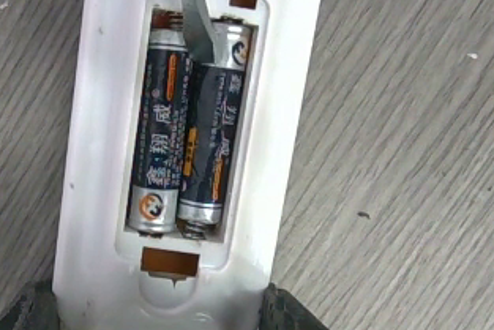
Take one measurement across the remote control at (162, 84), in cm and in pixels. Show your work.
Physical size ≈ 4.7 cm
Edges: (76, 75), (301, 101)
Apparent size = √((301 - 76)² + (101 - 75)²) = 226 px
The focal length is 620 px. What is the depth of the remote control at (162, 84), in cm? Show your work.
Distance = focal length × physical size / apparent size = 620 × 4.7 / 226 = 12.9 cm
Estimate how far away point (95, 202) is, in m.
0.132
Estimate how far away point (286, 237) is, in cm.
15.4
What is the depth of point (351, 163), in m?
0.152
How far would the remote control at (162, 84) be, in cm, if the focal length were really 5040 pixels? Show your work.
Distance = focal length × physical size / apparent size = 5040 × 4.7 / 226 = 104.8 cm
